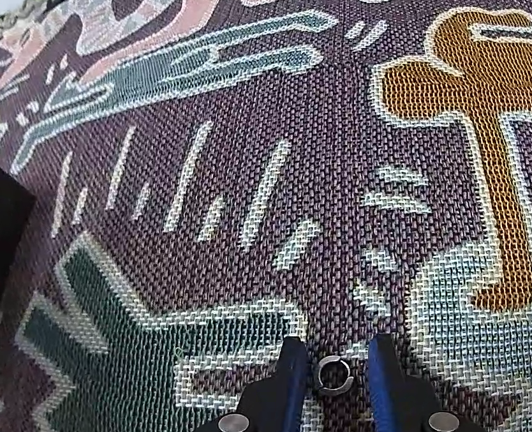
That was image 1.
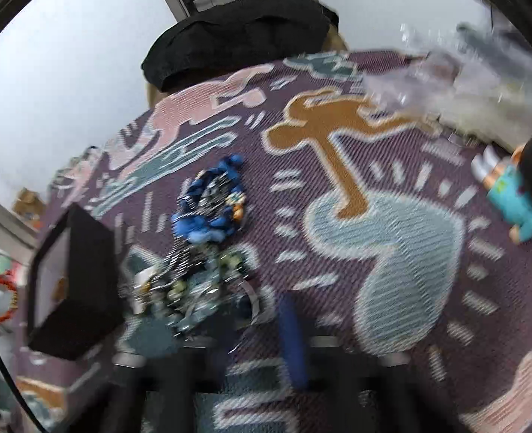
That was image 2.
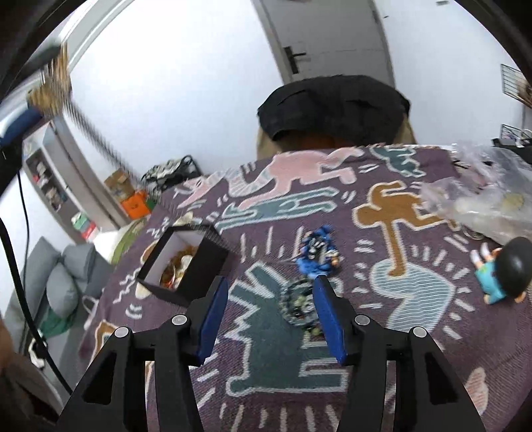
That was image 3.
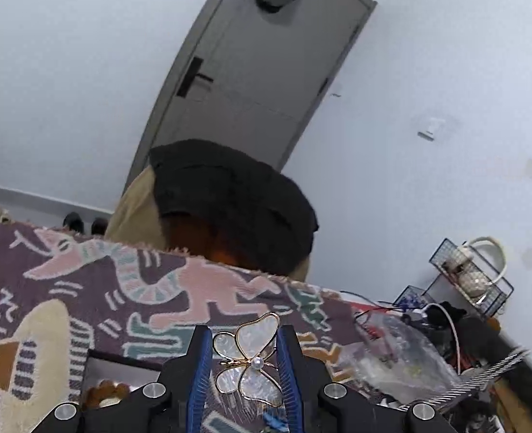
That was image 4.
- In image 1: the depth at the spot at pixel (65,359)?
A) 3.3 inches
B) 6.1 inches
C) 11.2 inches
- B
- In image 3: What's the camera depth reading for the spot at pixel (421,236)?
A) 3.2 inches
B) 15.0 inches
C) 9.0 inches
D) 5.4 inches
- C
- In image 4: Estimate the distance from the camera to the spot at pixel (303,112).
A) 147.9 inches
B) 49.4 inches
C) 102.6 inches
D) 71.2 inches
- D
